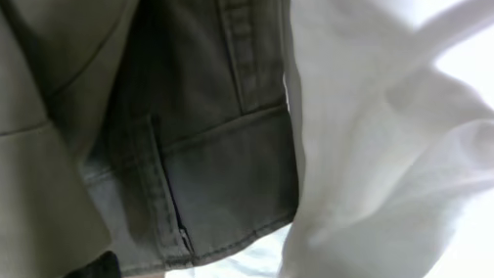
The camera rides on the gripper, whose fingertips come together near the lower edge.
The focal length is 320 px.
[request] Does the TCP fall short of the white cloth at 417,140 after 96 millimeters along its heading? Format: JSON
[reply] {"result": false}
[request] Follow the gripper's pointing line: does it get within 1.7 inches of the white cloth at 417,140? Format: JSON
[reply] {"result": false}
